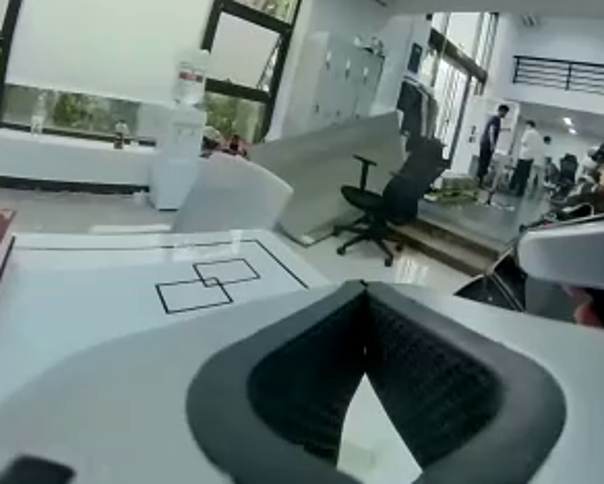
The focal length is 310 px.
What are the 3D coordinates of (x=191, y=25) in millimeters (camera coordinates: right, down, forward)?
(-1143, -1921, 2434)

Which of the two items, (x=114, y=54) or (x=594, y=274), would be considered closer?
(x=594, y=274)

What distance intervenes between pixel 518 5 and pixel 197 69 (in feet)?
10.62

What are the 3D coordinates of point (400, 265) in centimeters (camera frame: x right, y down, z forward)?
(79.8, 22.2, 258.4)

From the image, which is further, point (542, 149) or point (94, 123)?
point (542, 149)

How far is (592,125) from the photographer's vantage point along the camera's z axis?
3.38m

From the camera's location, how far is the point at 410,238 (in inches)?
114.60

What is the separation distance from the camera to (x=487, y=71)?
432.4 cm

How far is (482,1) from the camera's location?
2282 mm

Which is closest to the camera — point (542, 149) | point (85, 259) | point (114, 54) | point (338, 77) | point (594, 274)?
point (594, 274)

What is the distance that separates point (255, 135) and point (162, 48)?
4.572ft

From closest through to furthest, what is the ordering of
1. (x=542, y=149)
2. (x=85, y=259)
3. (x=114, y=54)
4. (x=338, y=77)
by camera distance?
1. (x=85, y=259)
2. (x=114, y=54)
3. (x=338, y=77)
4. (x=542, y=149)

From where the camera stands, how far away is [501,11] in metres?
2.20

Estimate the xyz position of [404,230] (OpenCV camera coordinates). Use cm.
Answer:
(98.4, -7.9, 298.6)

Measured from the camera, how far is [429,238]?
289.5 centimetres

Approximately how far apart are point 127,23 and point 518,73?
561.7 centimetres

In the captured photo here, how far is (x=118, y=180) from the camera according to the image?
2.50 meters

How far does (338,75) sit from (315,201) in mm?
1310

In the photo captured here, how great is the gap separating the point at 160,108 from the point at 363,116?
214.1 centimetres

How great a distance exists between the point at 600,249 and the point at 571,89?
5.60m

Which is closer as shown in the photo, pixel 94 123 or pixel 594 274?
pixel 594 274

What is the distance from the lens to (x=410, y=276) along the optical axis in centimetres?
244.3

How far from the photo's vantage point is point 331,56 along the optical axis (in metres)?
2.67
